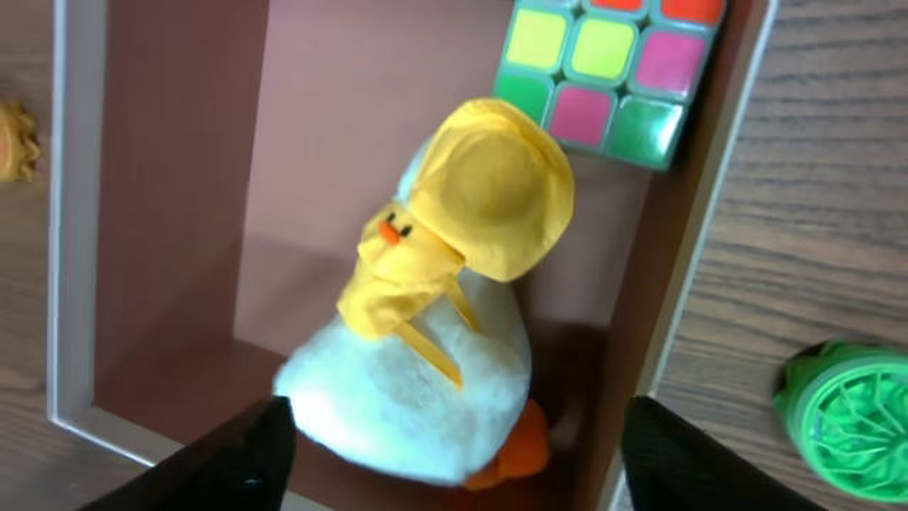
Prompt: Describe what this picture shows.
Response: A pale plush toy with a yellow hat and a small yellow bag lies in an open box beside a colourful puzzle cube, with black gripper fingertips at the bottom edge and a green object on the wooden surface to the right.

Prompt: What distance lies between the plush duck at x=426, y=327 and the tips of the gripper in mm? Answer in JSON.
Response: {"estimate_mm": 53}

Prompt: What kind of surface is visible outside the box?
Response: A wood-grain surface

